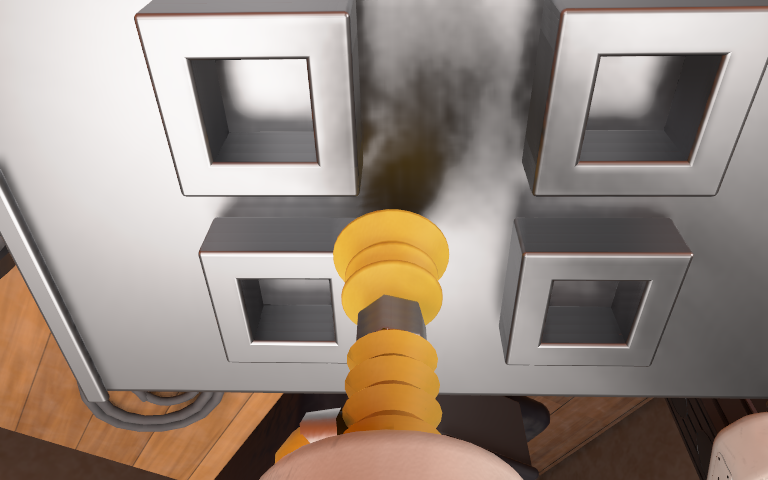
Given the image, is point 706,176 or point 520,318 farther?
point 520,318

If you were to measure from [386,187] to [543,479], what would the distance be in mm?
2743

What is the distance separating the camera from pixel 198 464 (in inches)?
49.10

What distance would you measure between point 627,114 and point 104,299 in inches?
5.33

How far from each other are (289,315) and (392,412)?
6.8 cm

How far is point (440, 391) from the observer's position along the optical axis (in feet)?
0.570

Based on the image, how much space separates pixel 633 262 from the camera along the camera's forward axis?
4.88 inches

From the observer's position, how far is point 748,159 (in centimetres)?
12.4

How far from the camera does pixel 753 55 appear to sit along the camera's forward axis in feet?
0.317

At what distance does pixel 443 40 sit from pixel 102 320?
11.7 centimetres

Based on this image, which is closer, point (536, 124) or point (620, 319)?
point (536, 124)

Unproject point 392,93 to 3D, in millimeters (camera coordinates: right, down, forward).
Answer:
(2, -29, 117)

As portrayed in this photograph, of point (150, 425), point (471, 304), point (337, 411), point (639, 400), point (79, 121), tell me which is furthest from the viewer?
point (639, 400)

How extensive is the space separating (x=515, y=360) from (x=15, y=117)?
125mm

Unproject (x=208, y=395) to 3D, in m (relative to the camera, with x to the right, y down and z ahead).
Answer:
(-0.321, 0.285, 1.068)

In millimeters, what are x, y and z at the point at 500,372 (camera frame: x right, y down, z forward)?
(34, 38, 168)

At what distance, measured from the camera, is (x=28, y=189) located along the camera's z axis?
134 millimetres

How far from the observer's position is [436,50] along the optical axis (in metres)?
0.112

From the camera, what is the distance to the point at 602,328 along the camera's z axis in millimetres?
144

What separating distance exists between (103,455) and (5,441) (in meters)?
0.968

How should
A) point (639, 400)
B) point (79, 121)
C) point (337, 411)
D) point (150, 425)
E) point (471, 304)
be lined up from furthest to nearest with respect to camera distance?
1. point (639, 400)
2. point (150, 425)
3. point (471, 304)
4. point (79, 121)
5. point (337, 411)

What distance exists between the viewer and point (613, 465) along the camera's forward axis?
2265 millimetres
